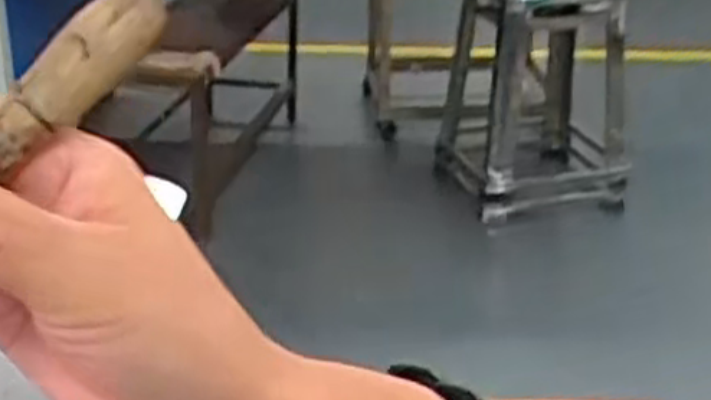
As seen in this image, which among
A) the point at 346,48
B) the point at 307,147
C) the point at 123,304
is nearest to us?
the point at 123,304

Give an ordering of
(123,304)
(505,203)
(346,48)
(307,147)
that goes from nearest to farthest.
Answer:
(123,304) < (505,203) < (307,147) < (346,48)

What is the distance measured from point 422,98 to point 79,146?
2.335 metres

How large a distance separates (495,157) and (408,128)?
0.253 metres

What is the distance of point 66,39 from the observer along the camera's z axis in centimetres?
26.4

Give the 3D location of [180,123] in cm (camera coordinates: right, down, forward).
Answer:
(-37.4, -16.5, 228.3)

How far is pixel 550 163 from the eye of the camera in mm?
2549

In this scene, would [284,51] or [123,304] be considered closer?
[123,304]

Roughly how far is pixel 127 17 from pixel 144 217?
0.051 m

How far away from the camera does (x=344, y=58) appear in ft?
9.076

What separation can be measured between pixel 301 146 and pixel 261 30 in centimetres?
29.6

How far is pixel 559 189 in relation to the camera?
2.274m

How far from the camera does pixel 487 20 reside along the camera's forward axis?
2337mm

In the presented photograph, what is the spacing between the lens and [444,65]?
278.5cm

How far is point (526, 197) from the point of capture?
226.0 cm

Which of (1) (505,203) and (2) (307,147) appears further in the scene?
(2) (307,147)

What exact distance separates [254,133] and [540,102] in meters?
0.669

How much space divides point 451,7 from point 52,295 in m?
2.596

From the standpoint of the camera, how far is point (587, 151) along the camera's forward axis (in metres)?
2.255

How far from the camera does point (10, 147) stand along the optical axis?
255 mm

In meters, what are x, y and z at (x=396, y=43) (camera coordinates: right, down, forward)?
(0.096, -0.372, 2.585)

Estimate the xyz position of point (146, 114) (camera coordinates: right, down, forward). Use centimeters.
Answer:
(-43.3, -17.8, 219.7)

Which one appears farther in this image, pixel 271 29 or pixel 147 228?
pixel 271 29
